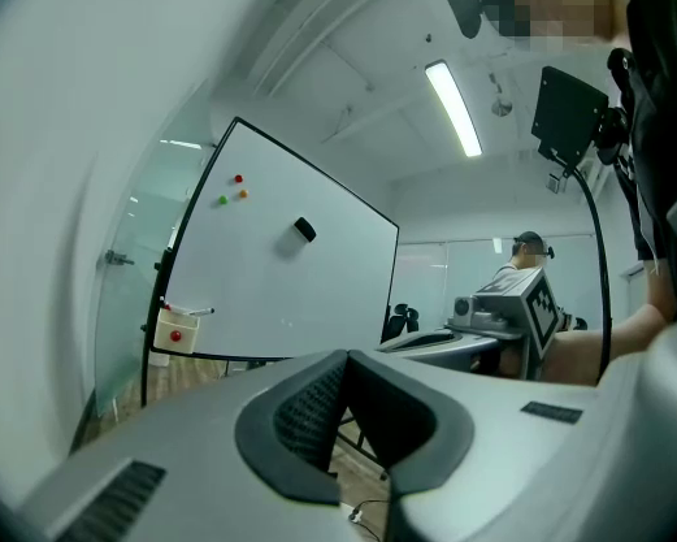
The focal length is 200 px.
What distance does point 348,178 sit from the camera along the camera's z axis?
3138 millimetres

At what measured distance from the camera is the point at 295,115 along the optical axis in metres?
2.361

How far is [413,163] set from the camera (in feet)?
10.330

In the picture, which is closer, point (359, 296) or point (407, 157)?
point (359, 296)

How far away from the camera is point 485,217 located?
8.833 feet

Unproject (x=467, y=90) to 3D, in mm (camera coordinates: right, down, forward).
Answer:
(1475, -2046, 1440)

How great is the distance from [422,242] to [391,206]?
1133 mm

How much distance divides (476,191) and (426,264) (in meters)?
1.586

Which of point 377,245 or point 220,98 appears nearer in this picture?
point 377,245

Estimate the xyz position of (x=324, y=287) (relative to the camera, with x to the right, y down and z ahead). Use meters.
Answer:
(-0.068, 0.081, 0.932)

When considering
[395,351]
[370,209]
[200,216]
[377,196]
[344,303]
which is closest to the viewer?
[395,351]

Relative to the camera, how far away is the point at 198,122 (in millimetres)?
1213

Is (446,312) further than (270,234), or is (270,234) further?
(446,312)

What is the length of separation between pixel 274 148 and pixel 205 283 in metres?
0.606

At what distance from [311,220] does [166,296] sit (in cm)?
63.7

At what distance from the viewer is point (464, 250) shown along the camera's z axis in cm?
286.9

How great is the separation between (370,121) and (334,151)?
820mm

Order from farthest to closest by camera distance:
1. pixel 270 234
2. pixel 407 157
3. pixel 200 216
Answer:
pixel 407 157 > pixel 270 234 > pixel 200 216

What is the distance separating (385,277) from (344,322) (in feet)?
1.389

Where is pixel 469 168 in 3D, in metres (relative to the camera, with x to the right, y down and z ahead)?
(2.433, -1.867, 2.904)

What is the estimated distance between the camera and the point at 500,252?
2.501 meters

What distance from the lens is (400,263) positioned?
3531mm

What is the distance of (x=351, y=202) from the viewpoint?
103.4cm
